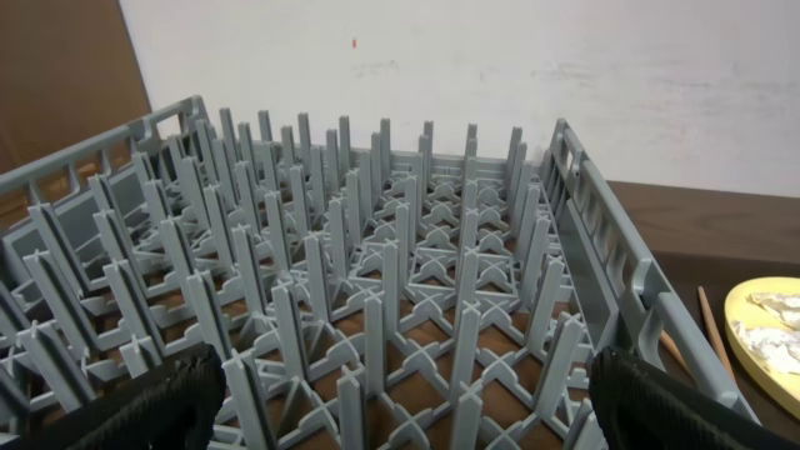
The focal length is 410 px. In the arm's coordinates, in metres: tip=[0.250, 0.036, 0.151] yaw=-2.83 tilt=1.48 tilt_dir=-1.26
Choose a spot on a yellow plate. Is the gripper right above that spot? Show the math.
Yellow plate: pixel (779, 383)
Going straight down, the gripper lands: below the picture
Gap right in the picture: about 0.259 m
Gap up in the picture: about 0.114 m
Picture right, in the arm's axes = (cos(yaw), sin(yaw)) = (cos(-2.83), sin(-2.83)) = (-0.952, -0.307)
Picture up, in the arm's axes = (-sin(yaw), cos(yaw)) = (0.307, -0.952)
Move = gap right * picture right + gap up * picture up = 0.259 * (-0.952, -0.307) + 0.114 * (0.307, -0.952) = (-0.212, -0.188) m
Target = tip + move = (0.250, 0.036) + (-0.212, -0.188) = (0.038, -0.152) m
Length of the move = sqrt((-0.212)^2 + (-0.188)^2) = 0.283 m
Lined up (within 0.02 m)? 0.283 >= 0.02, so no
